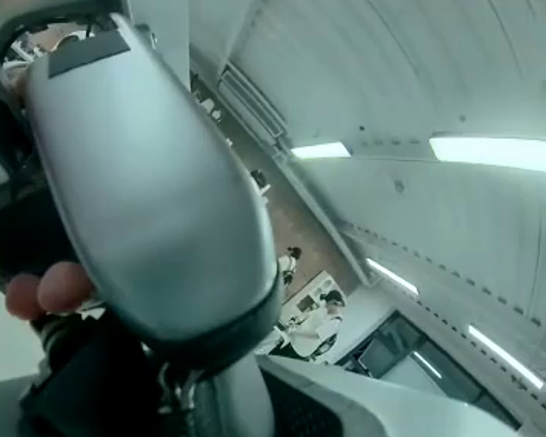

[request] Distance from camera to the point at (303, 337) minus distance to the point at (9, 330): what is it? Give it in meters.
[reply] The gap is 2.09 metres.
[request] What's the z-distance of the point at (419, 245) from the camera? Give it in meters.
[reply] The depth is 3.30 metres.
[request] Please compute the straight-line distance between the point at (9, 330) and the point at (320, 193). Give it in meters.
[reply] Roughly 5.05 metres in a straight line.
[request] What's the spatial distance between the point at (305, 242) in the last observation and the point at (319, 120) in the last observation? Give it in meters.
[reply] About 2.78 metres.
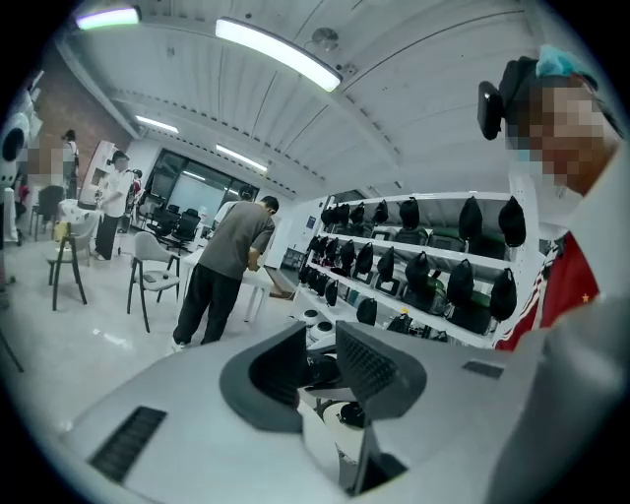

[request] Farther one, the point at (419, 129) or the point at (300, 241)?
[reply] I'd go with the point at (300, 241).
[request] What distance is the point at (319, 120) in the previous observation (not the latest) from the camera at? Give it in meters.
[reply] I'd estimate 3.08 metres.
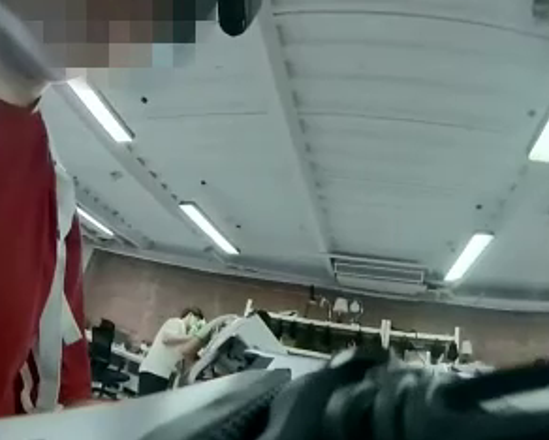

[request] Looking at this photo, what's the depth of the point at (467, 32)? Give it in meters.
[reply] Looks like 1.13 metres.
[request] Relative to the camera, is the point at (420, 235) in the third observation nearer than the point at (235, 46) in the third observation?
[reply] No
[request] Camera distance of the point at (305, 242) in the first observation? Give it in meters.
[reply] It's about 5.21 metres away.
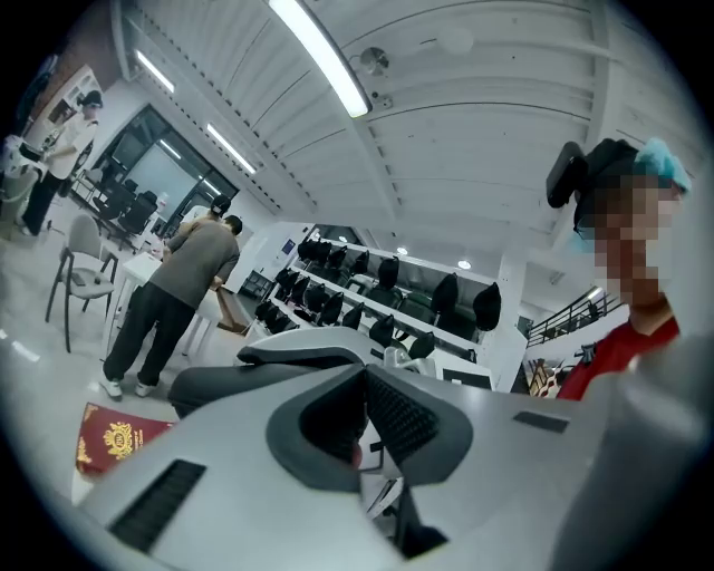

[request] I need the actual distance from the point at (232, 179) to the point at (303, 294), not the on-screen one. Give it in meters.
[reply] approx 4.19 metres
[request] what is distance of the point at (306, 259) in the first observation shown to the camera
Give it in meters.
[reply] The point at (306, 259) in the first observation shown sits about 5.30 metres away.
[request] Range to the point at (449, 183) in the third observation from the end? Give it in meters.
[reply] That's 2.12 metres.
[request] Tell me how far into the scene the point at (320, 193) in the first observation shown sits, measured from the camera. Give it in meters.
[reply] 4.96 metres or so.
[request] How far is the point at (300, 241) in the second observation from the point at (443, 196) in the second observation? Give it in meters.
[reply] It comes to 4.38 metres.
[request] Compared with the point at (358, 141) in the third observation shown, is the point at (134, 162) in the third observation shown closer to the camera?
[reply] No
